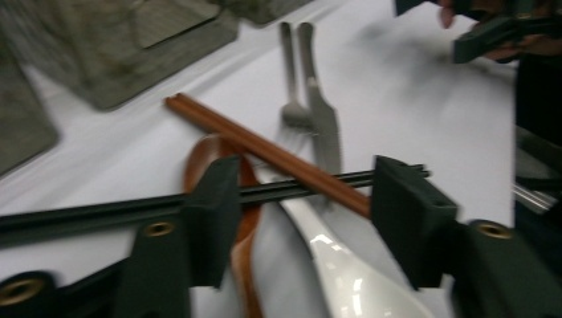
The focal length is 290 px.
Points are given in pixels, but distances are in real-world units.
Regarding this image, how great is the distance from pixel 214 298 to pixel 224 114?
0.124 m

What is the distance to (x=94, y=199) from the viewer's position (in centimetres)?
15.4

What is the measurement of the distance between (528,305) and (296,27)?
317 mm

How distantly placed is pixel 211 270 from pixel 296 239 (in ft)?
0.313

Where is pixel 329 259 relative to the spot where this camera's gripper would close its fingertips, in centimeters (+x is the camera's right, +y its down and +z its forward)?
(1.5, 4.4, 3.3)

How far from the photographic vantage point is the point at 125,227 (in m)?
0.148

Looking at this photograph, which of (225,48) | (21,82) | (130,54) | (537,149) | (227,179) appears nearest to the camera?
(227,179)

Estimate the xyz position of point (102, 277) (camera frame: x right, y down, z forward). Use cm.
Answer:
(-3.9, 2.6, 6.3)

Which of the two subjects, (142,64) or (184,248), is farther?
(142,64)

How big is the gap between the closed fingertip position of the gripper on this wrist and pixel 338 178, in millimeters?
63

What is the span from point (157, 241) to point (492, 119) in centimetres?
32.5

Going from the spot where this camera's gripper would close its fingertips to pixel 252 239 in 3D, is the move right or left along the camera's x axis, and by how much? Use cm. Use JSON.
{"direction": "left", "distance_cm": 2.4}

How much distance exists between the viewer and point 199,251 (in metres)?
0.072

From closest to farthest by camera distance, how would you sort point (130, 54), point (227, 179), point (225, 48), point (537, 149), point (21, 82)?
1. point (227, 179)
2. point (21, 82)
3. point (130, 54)
4. point (225, 48)
5. point (537, 149)

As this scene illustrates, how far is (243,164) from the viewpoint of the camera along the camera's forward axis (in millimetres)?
169

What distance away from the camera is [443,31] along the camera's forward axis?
39.1cm

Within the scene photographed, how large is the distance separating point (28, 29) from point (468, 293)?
0.786 ft

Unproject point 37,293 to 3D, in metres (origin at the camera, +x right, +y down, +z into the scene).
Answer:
(-0.045, 0.025, 0.053)

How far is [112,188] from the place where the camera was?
0.523 feet

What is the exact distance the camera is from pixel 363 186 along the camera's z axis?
17.3cm

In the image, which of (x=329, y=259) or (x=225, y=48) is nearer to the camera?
(x=329, y=259)

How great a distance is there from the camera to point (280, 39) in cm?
28.9

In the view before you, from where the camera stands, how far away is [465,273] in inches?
2.48

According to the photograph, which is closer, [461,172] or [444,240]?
[444,240]

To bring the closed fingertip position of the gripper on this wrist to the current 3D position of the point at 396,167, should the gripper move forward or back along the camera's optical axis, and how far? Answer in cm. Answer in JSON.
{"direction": "back", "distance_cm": 2.4}

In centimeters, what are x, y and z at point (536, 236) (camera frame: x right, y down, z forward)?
(26.4, 8.0, 29.5)

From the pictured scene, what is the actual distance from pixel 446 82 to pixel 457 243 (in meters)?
0.293
